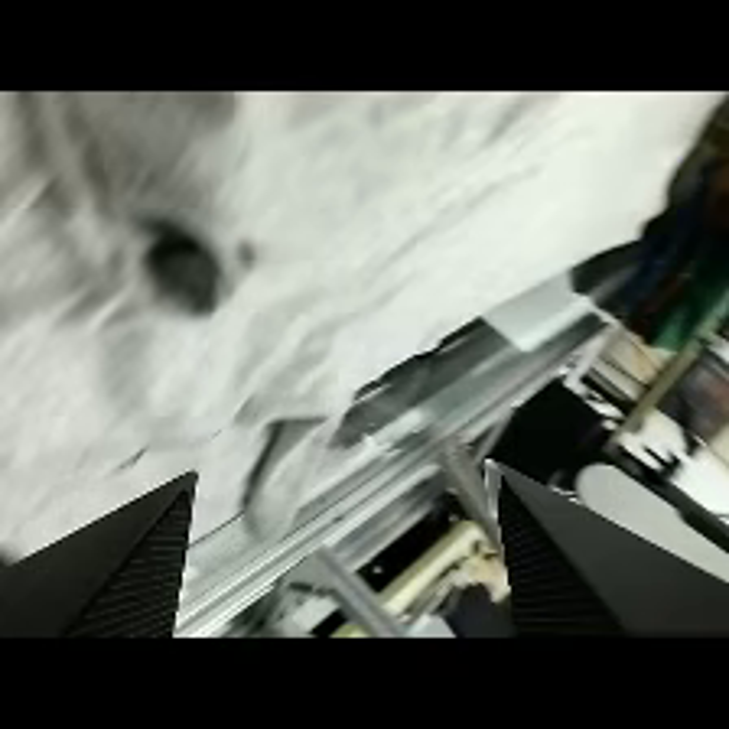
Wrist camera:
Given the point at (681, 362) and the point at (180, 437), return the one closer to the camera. point at (180, 437)
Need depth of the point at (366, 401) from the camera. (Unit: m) 0.524
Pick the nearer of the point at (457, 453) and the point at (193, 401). point at (193, 401)
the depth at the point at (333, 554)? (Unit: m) 0.582
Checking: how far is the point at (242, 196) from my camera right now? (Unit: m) 0.261
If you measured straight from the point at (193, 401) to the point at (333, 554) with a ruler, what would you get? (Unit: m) 0.282
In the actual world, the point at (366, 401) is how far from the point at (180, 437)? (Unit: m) 0.197
